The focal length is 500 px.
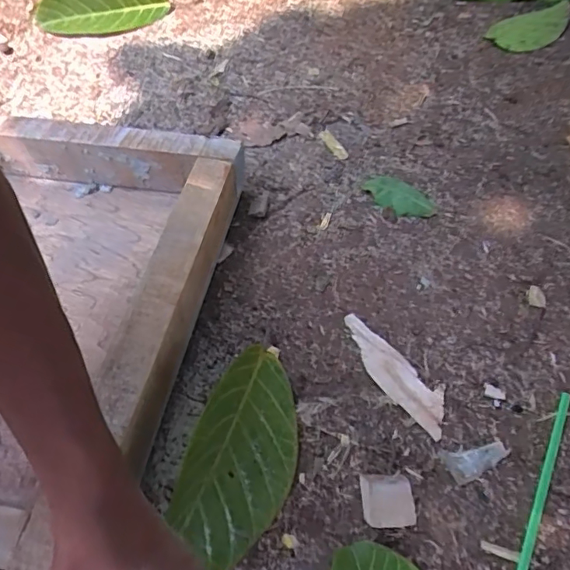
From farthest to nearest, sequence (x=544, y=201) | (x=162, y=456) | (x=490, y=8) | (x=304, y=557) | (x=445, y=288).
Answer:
1. (x=490, y=8)
2. (x=544, y=201)
3. (x=445, y=288)
4. (x=162, y=456)
5. (x=304, y=557)

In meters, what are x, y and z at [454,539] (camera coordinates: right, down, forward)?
(0.130, 0.195, 0.377)

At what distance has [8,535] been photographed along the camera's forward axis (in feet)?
0.98

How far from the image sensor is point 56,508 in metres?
0.26

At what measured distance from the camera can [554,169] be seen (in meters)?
0.58

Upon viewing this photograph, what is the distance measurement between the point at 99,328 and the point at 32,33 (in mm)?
595

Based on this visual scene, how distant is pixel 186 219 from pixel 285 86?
1.095ft

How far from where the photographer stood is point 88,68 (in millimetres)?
737

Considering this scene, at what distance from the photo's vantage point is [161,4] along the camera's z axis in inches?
31.70

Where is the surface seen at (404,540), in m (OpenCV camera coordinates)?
(0.092, 0.196, 0.379)

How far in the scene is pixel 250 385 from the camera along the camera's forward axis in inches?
16.56

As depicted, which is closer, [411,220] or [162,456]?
[162,456]

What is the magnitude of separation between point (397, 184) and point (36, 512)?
0.47 metres

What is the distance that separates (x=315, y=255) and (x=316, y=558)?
0.28 metres

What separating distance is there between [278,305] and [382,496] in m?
0.20

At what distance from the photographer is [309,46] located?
755 millimetres

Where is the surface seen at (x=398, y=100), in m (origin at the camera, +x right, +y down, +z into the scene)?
(0.153, -0.249, 0.668)

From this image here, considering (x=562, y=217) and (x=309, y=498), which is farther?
(x=562, y=217)

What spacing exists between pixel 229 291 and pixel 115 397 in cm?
17.6

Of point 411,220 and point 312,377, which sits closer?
point 312,377

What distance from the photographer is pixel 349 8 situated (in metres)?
0.82

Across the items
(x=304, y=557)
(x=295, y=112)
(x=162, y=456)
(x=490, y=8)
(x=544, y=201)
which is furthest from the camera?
(x=490, y=8)

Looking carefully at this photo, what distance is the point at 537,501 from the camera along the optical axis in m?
0.39
